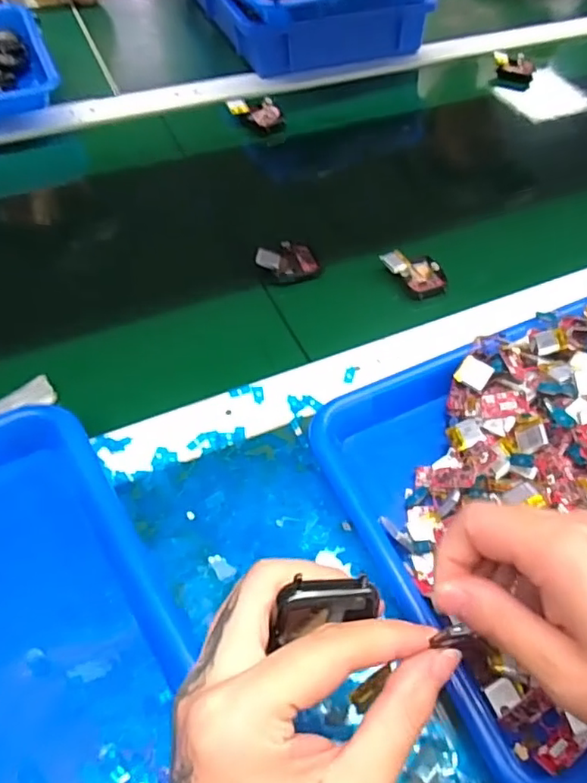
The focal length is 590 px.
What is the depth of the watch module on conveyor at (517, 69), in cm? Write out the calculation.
Endpoints: (495, 71), (535, 71)
Physical size ~ 5.2 cm
Size in the image = 535 - 495 = 40 px
Distance from the camera = focal length * physical size / size in the image = 590 * 5.2 / 40 = 76.7 cm
